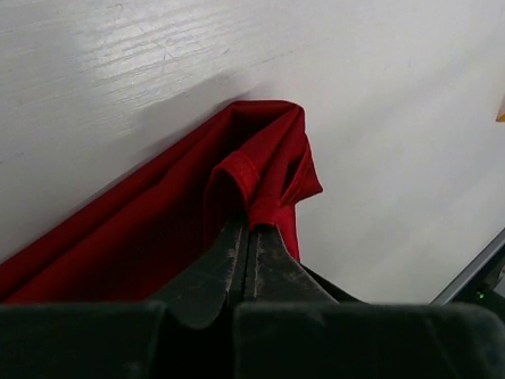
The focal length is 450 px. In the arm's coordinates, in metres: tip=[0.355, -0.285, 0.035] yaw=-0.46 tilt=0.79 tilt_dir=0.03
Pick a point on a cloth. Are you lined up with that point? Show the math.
Cloth: at (122, 246)
Going straight down, the gripper lands at: (210, 191)
Offset right in the picture ≈ -0.038 m
Offset up in the picture ≈ 0.001 m
Picture right, in the arm's axes = (cos(yaw), sin(yaw)) = (cos(-0.46), sin(-0.46)) = (0.896, -0.444)
Picture up, in the arm's axes = (-sin(yaw), cos(yaw)) = (0.444, 0.896)
Move = offset right × picture right + offset up × picture up = -0.038 × (0.896, -0.444) + 0.001 × (0.444, 0.896) = (-0.034, 0.018) m
Goal = tip + move = (0.355, -0.285) + (-0.034, 0.018) = (0.321, -0.267) m
Distance to move = √((-0.034)² + 0.018²) = 0.038 m
Lined up (within 0.02 m)? 0.038 ≥ 0.02, so no
